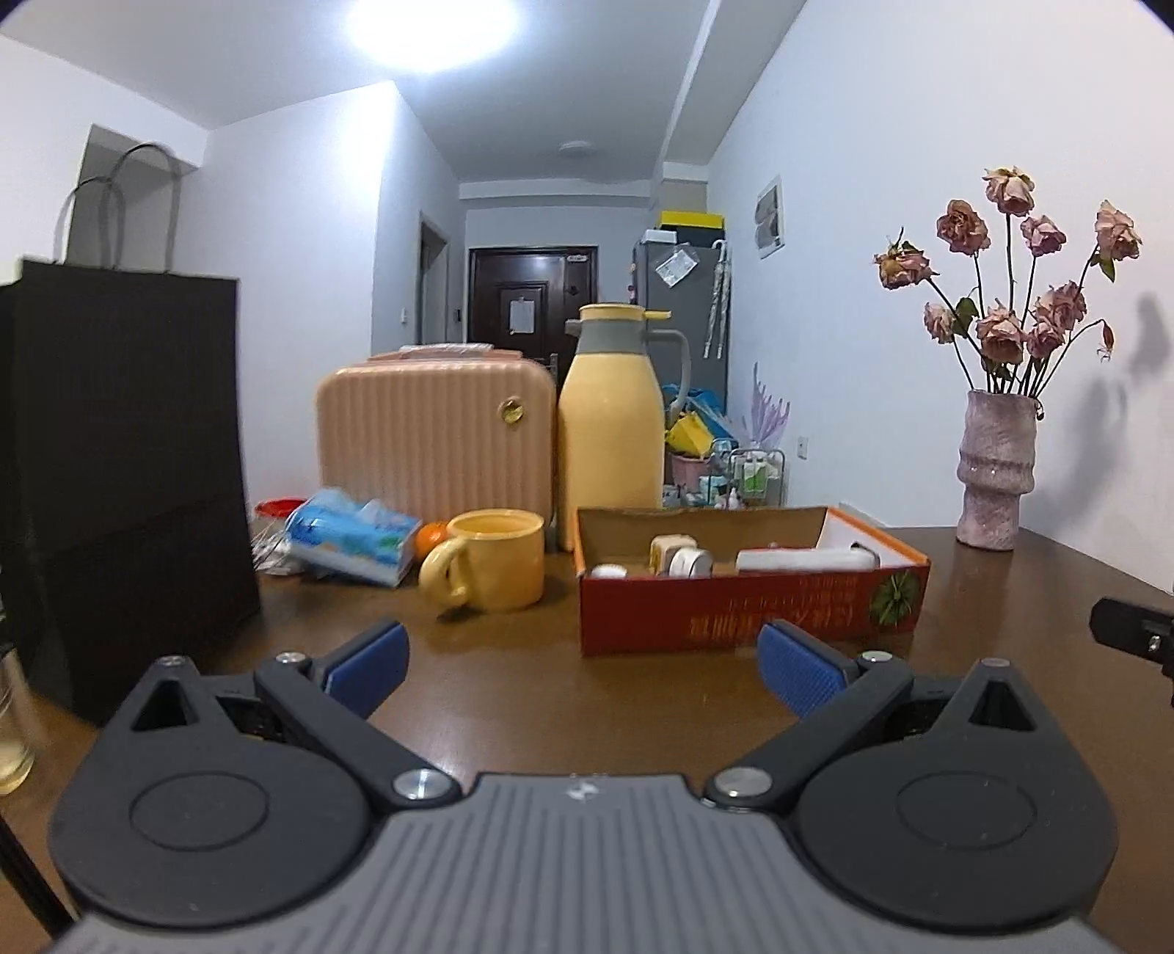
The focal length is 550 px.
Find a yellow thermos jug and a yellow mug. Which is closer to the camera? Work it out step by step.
Yellow thermos jug: pixel (613, 430), depth ≈ 65.4 cm
Yellow mug: pixel (489, 561), depth ≈ 50.0 cm
Depths: 50.0 < 65.4
Answer: yellow mug
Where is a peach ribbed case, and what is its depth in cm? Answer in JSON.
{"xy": [434, 436], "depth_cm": 64.0}
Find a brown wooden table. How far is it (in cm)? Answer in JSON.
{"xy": [587, 704], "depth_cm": 36.4}
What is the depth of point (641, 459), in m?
0.67
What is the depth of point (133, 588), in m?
0.30
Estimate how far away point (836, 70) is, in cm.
133.9
